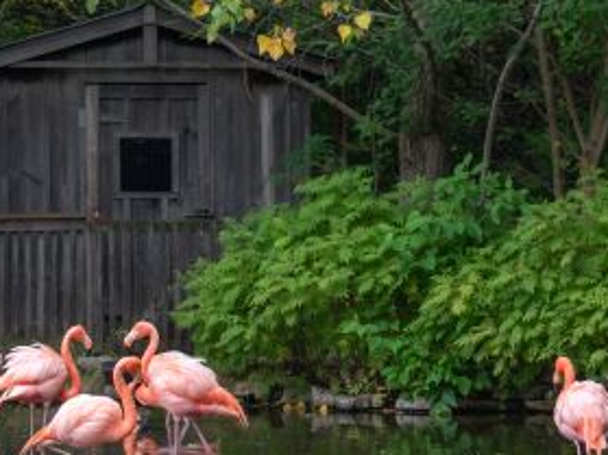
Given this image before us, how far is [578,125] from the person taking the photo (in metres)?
21.1

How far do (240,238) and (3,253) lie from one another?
3185 millimetres

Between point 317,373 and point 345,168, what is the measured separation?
10.7ft

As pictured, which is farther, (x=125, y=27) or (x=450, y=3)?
(x=125, y=27)

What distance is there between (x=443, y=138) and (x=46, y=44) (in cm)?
582

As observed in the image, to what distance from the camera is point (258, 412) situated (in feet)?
62.4

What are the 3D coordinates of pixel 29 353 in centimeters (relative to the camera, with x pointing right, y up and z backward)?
(-225, -103, -1580)

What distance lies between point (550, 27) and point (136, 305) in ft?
20.2

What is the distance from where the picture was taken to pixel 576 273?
18.1 meters

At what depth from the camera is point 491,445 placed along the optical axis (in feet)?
51.0

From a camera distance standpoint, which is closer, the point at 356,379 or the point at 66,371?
the point at 66,371

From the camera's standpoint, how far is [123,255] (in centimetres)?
2231

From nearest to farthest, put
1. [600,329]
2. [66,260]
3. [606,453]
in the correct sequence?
[606,453] < [600,329] < [66,260]

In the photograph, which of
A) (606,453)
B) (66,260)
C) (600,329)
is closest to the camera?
(606,453)

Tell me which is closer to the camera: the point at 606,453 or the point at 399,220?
the point at 606,453

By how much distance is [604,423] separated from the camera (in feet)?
41.7

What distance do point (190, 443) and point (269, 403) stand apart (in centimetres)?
393

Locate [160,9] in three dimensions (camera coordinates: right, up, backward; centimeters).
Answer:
(-182, 275, -2437)

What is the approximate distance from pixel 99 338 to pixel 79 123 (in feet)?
12.7

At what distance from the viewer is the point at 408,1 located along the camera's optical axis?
20.0 m

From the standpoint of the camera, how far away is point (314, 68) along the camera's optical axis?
78.6ft

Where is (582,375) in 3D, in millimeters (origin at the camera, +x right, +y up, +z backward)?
(2543, -1351, -17653)

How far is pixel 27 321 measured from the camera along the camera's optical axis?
22175 mm
